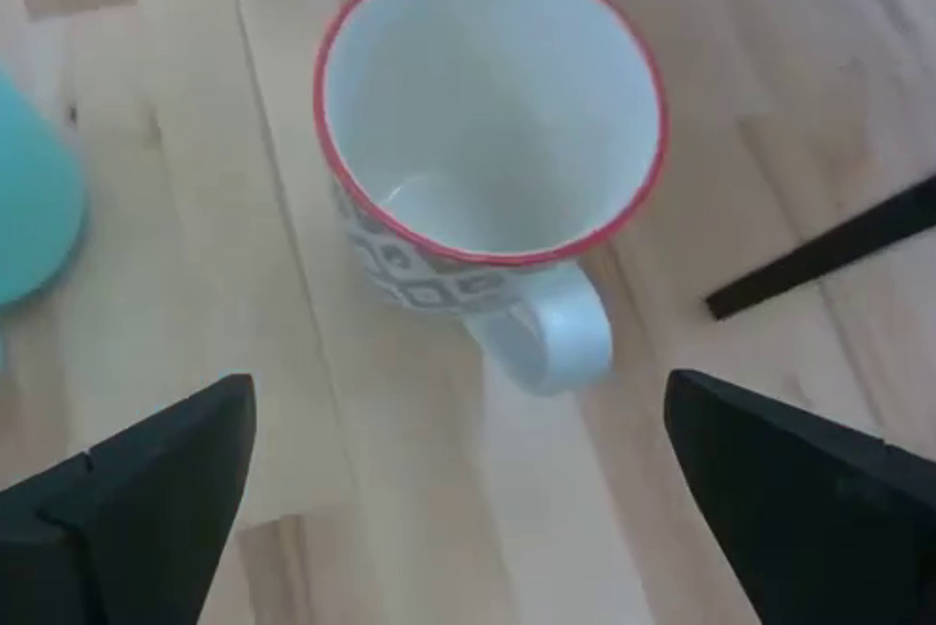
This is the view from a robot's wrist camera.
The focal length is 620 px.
the mug at 461,31 range from camera (metres) ... 0.163
finger alignment to the mug at 461,31 (metres; use signs: + is right and down) ... 0.005, -0.062
